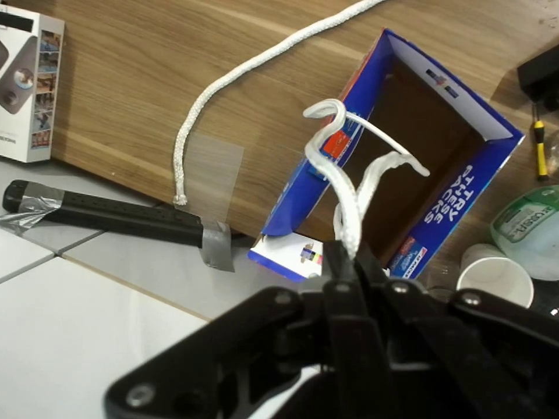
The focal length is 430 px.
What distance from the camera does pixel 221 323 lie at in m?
0.109

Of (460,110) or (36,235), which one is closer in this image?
(460,110)

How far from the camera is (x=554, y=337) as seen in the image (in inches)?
4.14

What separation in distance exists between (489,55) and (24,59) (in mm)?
680

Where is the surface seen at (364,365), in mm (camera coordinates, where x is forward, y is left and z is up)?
(88, -17, -32)

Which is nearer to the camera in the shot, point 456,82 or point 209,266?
point 456,82

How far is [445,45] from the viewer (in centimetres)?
60.3

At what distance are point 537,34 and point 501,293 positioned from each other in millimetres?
349

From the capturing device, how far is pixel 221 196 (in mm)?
708

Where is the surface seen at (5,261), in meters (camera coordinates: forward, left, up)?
(0.461, 0.300, -0.057)

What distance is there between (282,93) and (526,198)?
38.2 cm

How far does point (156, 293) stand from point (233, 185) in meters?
0.245

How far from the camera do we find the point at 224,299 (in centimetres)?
55.7

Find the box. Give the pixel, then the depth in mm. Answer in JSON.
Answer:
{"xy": [469, 192], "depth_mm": 434}

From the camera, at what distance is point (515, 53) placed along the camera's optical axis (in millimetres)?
592

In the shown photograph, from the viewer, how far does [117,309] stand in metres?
0.453

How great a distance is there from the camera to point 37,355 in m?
0.356

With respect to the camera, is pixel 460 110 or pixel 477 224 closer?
pixel 460 110
